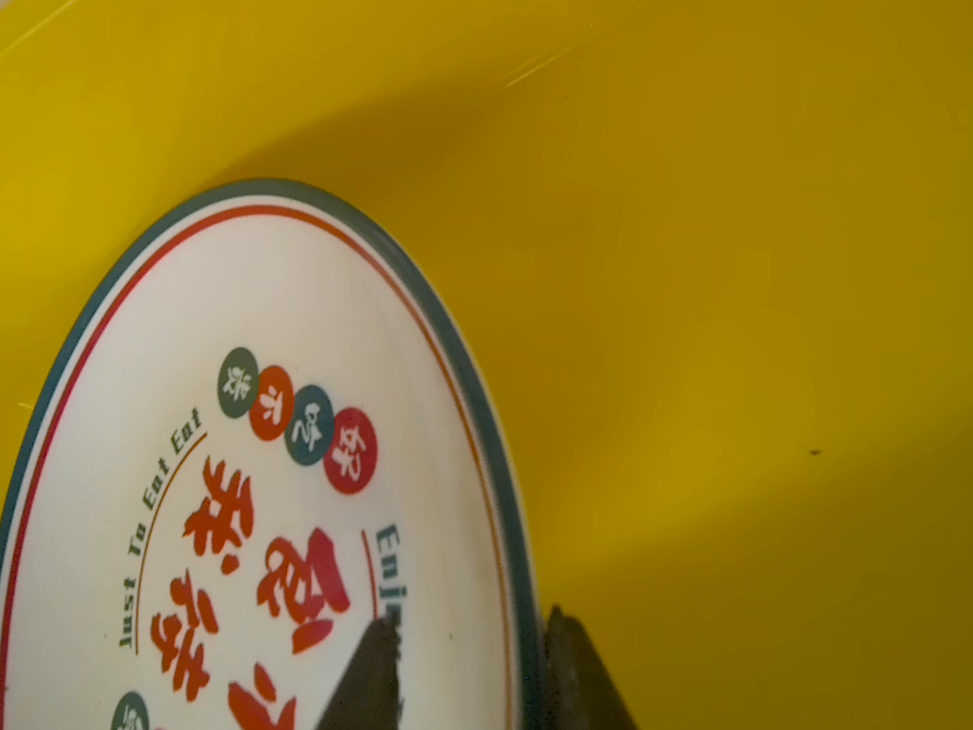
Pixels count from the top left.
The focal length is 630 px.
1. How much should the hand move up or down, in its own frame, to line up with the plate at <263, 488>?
2.3 centimeters down
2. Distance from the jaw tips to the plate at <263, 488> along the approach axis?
approximately 5.7 centimeters
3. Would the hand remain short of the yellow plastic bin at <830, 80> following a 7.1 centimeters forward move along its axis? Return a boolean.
true
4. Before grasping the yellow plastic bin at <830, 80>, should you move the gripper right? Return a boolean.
true
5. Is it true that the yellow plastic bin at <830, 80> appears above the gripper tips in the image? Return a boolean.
true
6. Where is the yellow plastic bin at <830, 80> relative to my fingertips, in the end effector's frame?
9.1 centimeters to the right, 6.2 centimeters up and 9.8 centimeters forward
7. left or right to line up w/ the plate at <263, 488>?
left
